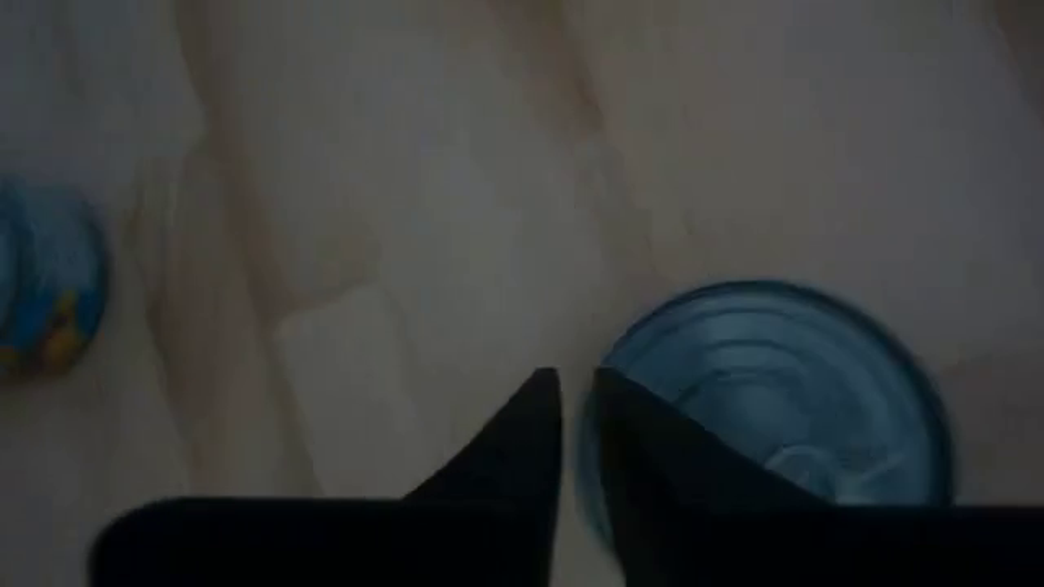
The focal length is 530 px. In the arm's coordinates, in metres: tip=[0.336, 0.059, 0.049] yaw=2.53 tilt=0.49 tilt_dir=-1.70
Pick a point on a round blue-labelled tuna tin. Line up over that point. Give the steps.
Round blue-labelled tuna tin: at (53, 243)
Where the gripper would land: (603, 368)
Gap right in the picture ~ -0.195 m
Gap up in the picture ~ 0.043 m
Picture right, in the arm's axes = (cos(yaw), sin(yaw)) = (cos(2.53), sin(2.53)) = (-0.819, 0.574)
Picture up, in the arm's axes = (-sin(yaw), cos(yaw)) = (-0.574, -0.819)
Move = gap right * picture right + gap up * picture up = -0.195 * (-0.819, 0.574) + 0.043 * (-0.574, -0.819) = (0.135, -0.147) m
Goal = tip + move = (0.336, 0.059) + (0.135, -0.147) = (0.471, -0.088) m
Length of the move = sqrt(0.135**2 + (-0.147)**2) = 0.200 m
Lined up before the move (within 0.02 m)? 0.200 >= 0.02, so no
